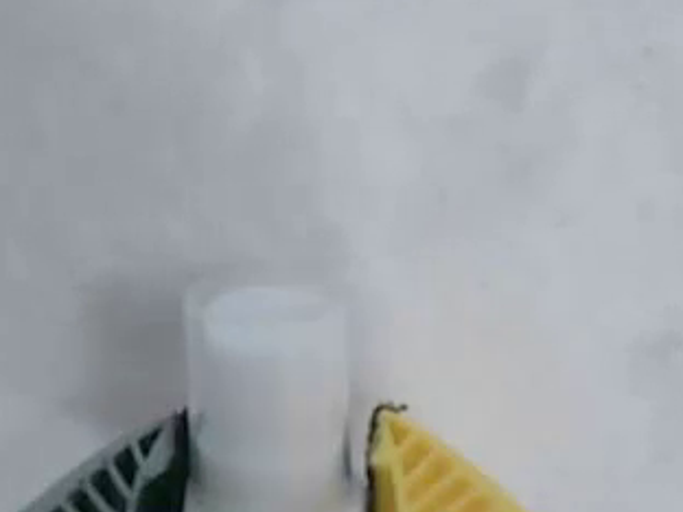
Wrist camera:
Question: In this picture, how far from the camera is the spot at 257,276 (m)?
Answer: 0.126m.

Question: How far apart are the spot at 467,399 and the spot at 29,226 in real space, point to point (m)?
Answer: 0.061m.

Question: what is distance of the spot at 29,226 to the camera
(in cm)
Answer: 12.4cm.

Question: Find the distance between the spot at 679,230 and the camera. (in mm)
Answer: 126mm.

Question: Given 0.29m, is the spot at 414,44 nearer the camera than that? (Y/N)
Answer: Y.

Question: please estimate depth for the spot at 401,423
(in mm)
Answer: 127mm.

